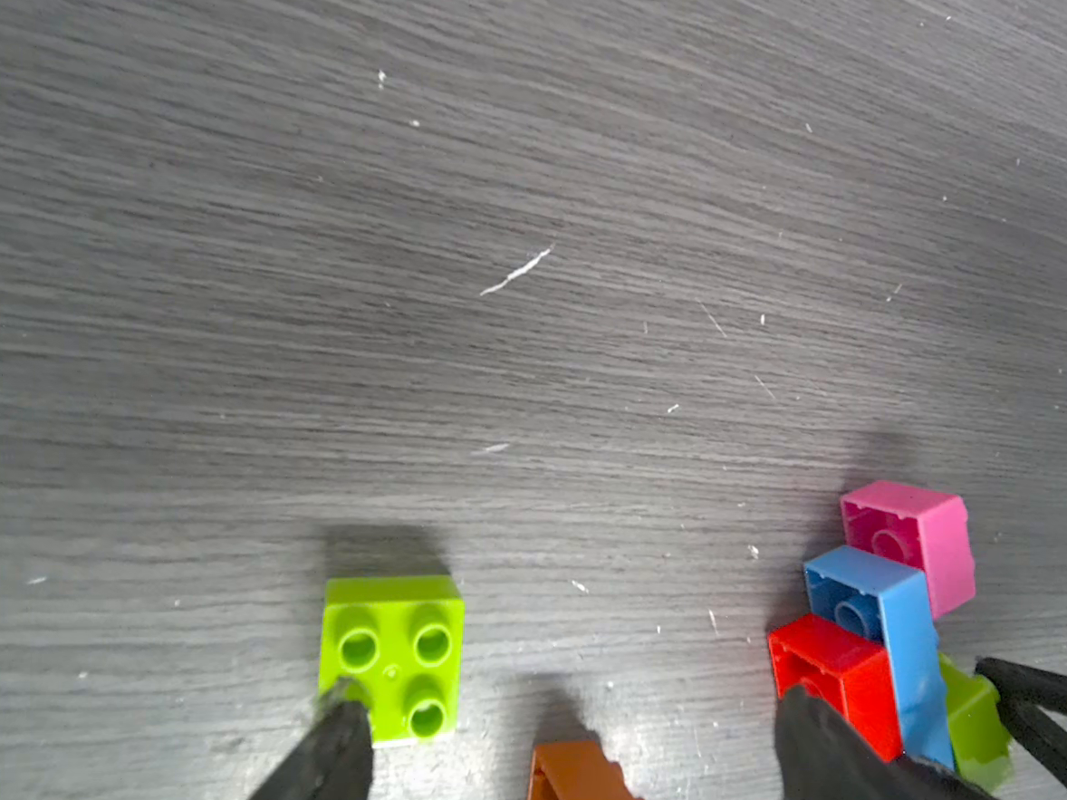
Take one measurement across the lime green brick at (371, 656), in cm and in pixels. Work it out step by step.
Physical size ≈ 3.0 cm
Edge pixels: (321, 653), (459, 663)
Apparent size = √((459 − 321)² + (663 − 653)²) = 138 px
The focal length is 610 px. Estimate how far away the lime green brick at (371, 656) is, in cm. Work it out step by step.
Depth = focal length × physical size ÷ apparent size = 610 × 3.0 ÷ 138 = 13.3 cm
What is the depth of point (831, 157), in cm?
20.7
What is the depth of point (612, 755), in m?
0.180
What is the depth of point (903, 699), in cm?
17.4
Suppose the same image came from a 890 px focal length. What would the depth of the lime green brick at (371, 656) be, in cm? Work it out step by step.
Depth = focal length × physical size ÷ apparent size = 890 × 3.0 ÷ 138 = 19.3 cm
